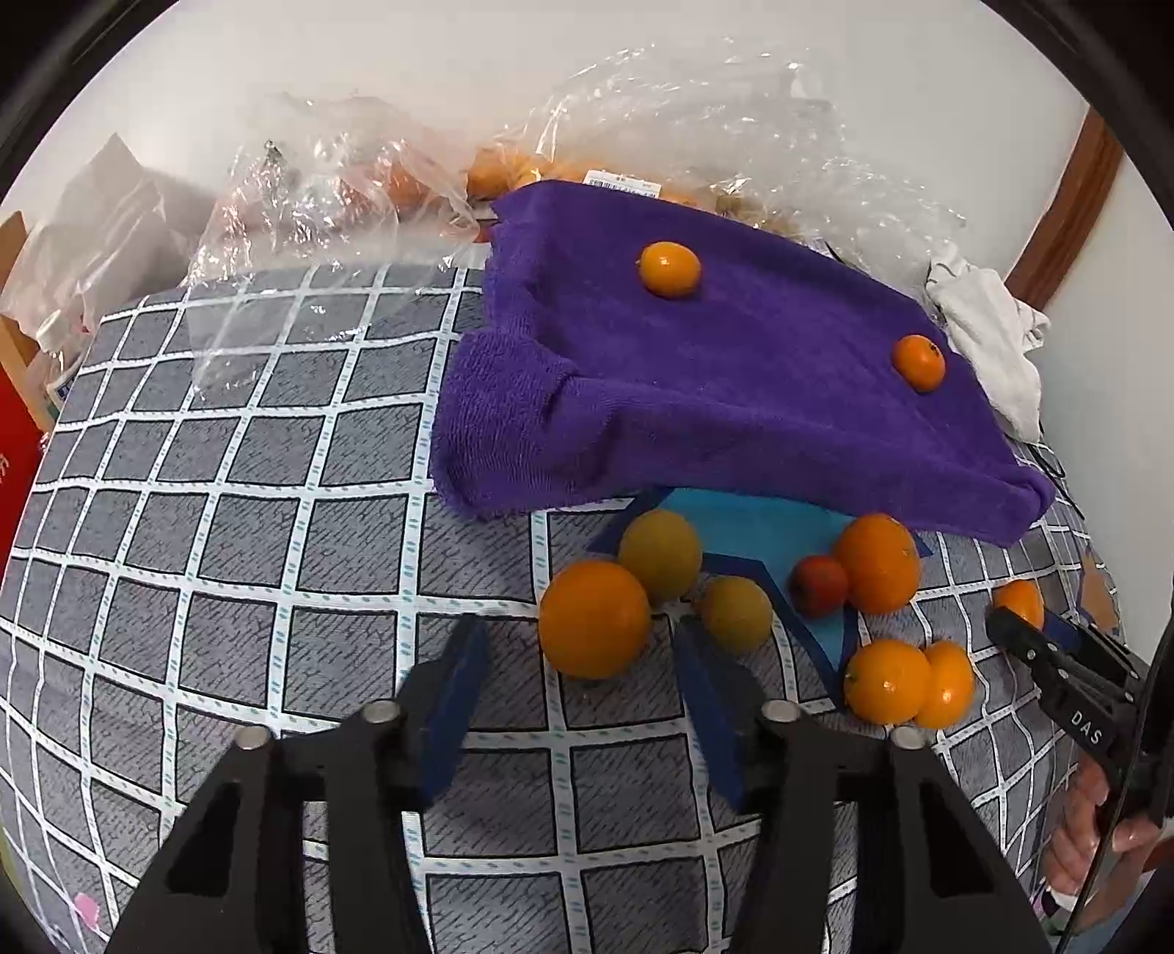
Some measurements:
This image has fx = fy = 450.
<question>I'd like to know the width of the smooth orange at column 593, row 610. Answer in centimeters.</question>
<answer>3.0 centimeters</answer>
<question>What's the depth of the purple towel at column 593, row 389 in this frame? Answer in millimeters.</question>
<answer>133 millimeters</answer>
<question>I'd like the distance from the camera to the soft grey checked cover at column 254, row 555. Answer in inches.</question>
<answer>4.8 inches</answer>
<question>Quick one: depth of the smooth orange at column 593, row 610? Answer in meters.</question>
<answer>0.114 meters</answer>
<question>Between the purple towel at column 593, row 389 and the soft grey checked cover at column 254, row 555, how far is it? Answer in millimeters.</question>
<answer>125 millimeters</answer>
